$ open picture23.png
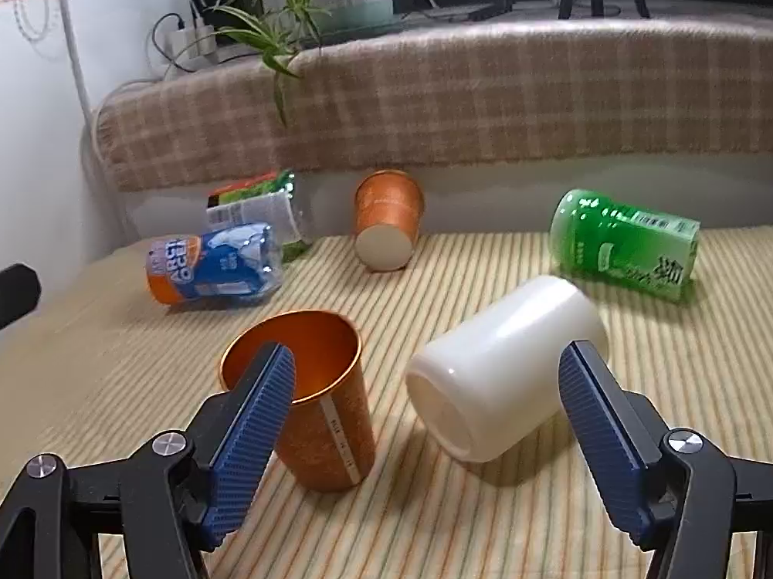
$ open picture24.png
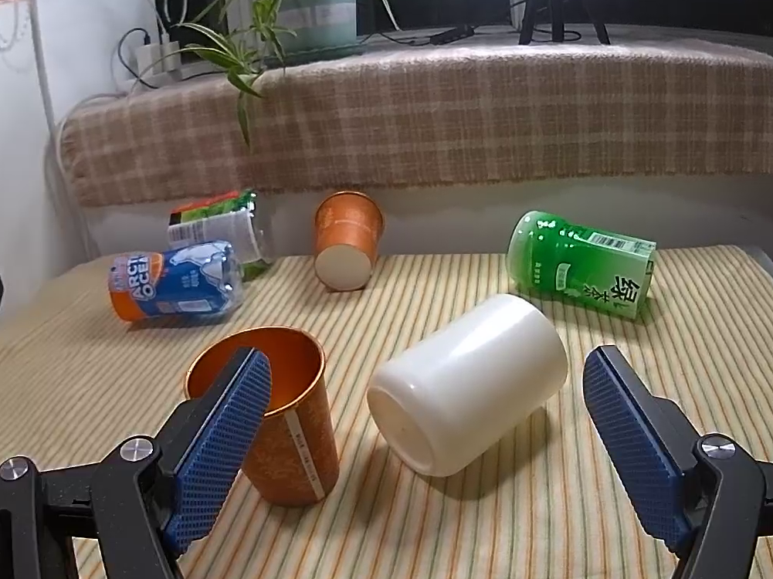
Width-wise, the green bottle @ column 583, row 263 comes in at 6 centimeters.
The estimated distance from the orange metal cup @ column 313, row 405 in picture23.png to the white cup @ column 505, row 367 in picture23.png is 9 centimeters.
